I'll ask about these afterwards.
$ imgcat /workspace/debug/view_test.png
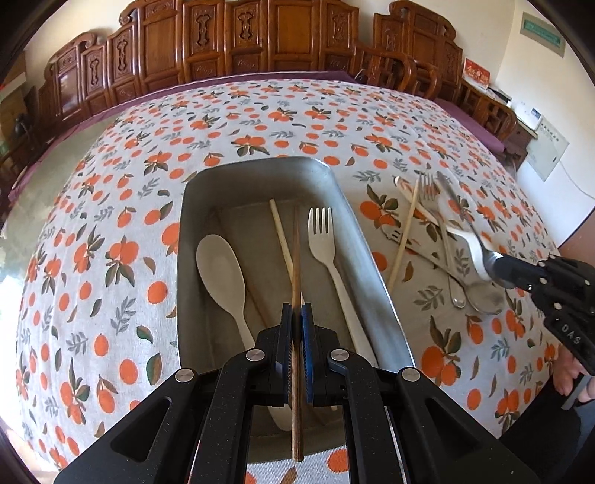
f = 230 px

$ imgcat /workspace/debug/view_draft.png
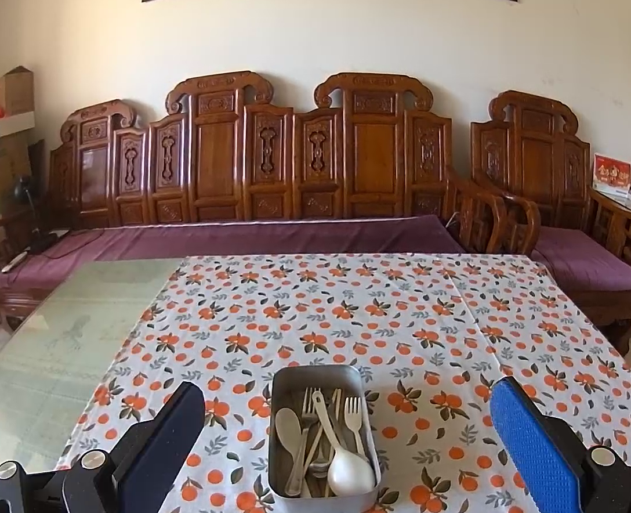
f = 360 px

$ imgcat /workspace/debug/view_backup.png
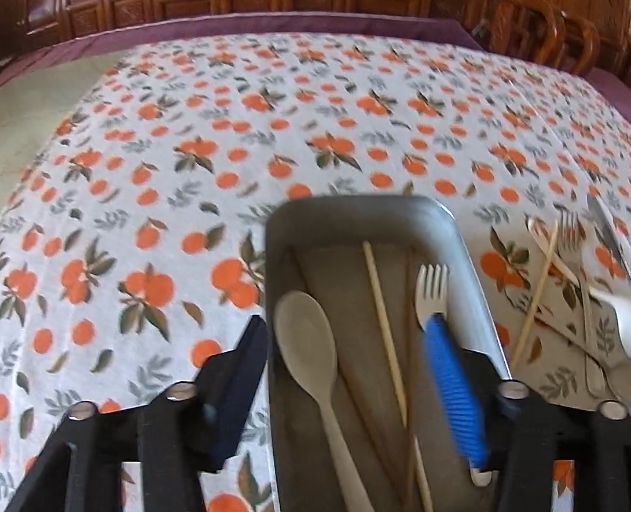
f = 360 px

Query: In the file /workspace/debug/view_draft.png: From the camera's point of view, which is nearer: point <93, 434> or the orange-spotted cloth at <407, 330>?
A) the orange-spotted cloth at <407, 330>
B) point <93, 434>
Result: B
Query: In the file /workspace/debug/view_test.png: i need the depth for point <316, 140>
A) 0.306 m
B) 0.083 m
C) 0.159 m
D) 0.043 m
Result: A
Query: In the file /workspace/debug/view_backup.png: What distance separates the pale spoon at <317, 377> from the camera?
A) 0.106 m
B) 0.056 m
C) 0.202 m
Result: C
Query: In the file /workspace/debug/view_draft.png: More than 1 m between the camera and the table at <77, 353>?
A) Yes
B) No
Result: B
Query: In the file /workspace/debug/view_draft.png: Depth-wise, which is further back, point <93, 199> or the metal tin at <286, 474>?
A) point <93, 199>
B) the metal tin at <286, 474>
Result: A
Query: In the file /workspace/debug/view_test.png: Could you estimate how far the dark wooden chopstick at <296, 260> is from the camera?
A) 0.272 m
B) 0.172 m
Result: B
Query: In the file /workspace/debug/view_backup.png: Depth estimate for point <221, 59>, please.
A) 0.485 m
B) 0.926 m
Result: A
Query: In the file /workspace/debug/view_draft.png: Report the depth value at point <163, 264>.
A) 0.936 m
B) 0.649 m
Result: A
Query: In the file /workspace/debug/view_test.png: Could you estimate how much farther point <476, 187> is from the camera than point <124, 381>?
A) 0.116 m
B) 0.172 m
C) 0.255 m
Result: B
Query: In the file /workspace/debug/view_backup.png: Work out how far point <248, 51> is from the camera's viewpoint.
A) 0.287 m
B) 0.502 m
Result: B
